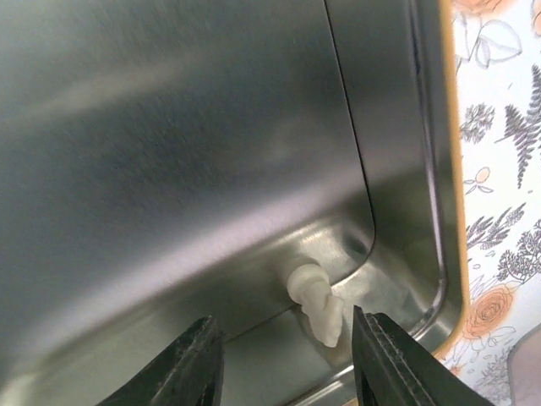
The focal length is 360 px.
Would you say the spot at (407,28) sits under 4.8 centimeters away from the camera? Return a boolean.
false
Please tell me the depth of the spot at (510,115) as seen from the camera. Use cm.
Roughly 15.9 centimeters from the viewpoint.
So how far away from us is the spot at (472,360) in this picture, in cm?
Somewhere near 24.1 centimeters.
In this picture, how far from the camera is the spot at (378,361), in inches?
The spot at (378,361) sits about 3.1 inches away.
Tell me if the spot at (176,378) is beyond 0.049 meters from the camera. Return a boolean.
true
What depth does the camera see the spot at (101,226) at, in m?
Looks like 0.117 meters.
